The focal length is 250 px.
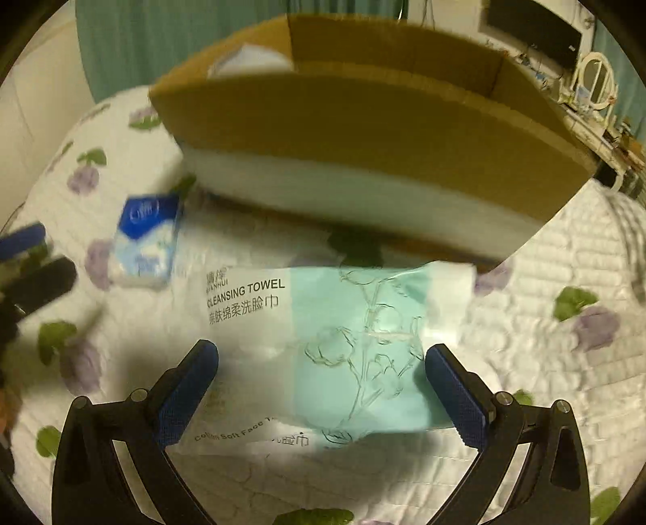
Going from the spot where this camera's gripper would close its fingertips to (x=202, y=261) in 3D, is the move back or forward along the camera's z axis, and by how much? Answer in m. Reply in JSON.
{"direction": "forward", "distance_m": 0.034}

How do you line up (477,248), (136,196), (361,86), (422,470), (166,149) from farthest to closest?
1. (166,149)
2. (136,196)
3. (477,248)
4. (422,470)
5. (361,86)

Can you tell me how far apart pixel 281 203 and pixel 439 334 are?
108mm

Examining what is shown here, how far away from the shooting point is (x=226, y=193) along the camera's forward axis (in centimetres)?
14.7

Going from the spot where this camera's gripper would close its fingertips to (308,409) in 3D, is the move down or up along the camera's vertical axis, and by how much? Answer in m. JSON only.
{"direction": "down", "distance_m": 0.019}

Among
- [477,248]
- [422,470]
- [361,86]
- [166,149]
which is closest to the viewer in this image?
[361,86]

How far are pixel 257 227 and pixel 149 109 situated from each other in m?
0.253

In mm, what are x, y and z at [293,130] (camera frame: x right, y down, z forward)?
(-12, -57, 90)

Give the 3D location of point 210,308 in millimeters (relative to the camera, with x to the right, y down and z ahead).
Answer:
(-56, 19, 115)

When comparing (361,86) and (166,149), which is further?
(166,149)

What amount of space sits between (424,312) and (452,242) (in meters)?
0.047

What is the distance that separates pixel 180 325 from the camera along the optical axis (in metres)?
0.138

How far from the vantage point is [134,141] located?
18.9cm

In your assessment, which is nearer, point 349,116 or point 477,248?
point 349,116

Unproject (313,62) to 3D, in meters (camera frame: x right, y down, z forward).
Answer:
(-0.010, -0.219, 0.193)

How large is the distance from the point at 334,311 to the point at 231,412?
6.6cm

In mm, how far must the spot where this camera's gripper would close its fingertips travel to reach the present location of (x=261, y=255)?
73

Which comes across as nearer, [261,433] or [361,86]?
[361,86]

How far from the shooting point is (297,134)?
0.300ft

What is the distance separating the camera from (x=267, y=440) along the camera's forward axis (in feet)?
0.302

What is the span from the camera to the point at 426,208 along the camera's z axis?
106mm

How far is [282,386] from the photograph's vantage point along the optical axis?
0.310 feet

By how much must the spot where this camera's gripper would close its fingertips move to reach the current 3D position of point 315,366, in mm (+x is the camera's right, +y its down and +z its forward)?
(-4, 2, -34)

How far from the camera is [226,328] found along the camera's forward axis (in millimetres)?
108

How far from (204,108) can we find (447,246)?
14.5 cm

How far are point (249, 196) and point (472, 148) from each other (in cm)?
12.0

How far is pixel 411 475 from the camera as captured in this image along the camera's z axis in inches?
3.45
